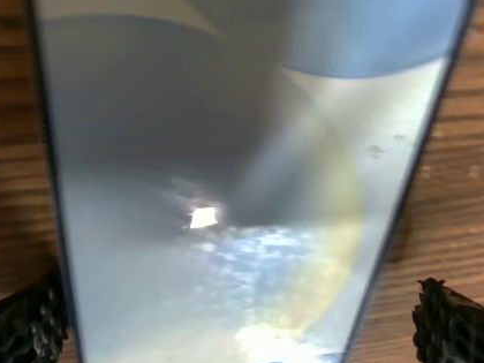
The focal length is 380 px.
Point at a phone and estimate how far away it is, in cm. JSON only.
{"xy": [243, 75], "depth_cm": 7.0}
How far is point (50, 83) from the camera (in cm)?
6.7
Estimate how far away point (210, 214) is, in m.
0.08
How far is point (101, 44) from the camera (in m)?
0.07
